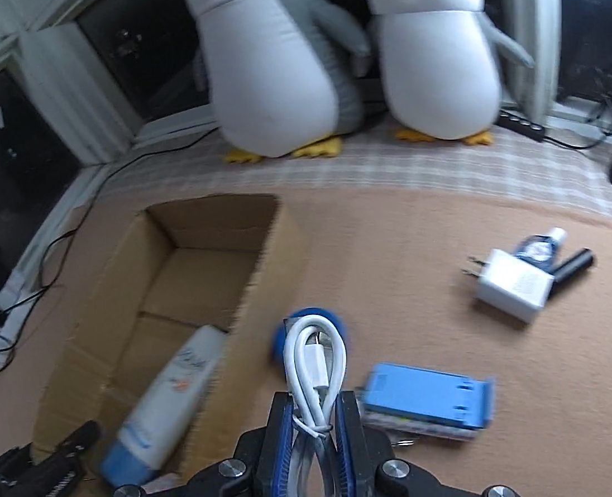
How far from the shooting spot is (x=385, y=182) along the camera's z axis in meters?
0.33

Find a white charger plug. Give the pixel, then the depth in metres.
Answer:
(512,286), 0.198 metres

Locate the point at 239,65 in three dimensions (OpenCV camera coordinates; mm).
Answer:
(-68, -193, 319)

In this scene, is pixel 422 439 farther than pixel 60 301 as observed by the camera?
No

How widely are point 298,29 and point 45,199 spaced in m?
0.56

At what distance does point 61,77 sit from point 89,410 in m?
0.58

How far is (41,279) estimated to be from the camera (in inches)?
18.01

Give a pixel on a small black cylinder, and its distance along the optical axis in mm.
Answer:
(574, 266), 199 mm

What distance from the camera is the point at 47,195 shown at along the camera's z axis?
1.775 feet

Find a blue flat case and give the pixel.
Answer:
(429, 400)

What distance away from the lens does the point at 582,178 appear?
263 mm

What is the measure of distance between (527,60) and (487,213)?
0.17 meters

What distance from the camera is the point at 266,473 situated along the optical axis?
0.217ft

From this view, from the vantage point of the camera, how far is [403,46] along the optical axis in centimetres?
27.5

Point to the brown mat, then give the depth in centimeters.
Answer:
(563, 400), 15.9 centimeters

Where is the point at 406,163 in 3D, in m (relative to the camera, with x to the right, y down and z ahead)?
(0.101, -0.090, 0.338)

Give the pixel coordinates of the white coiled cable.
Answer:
[315, 372]

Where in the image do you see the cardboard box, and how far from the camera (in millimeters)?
[177, 261], 336 millimeters

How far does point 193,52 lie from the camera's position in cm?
47.3

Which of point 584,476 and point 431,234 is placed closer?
point 584,476

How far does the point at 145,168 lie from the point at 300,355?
1.750 ft

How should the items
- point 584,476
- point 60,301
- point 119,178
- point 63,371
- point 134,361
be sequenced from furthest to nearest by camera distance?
point 119,178, point 60,301, point 134,361, point 63,371, point 584,476

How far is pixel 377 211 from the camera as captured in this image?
0.30 metres
